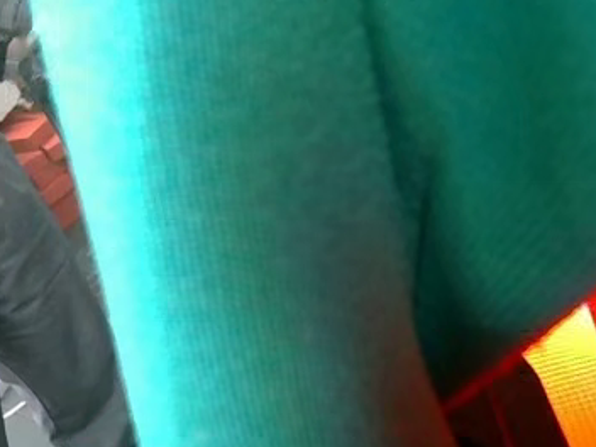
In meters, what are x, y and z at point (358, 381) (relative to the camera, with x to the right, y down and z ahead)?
(0.005, 0.013, 0.054)

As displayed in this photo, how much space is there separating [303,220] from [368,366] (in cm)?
1.3

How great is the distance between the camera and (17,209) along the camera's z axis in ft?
2.45

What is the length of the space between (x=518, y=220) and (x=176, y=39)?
3.2cm

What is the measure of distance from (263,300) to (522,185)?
0.02 m

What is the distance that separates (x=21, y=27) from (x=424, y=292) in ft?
0.87

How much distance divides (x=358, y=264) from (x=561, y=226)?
1.8 centimetres

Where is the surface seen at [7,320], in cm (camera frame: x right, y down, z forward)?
(-34.2, 11.5, 77.5)

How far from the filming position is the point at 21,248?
2.475ft

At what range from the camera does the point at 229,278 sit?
51 millimetres

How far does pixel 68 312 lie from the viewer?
833 mm

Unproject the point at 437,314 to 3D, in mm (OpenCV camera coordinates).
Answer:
(12, 8, 60)

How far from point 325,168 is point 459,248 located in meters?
0.01

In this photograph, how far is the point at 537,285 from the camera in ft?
0.19

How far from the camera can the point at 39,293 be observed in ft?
2.59

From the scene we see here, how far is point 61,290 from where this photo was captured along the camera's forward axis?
0.82 meters

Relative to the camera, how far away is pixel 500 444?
6.5 centimetres

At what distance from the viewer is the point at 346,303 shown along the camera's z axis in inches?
2.08
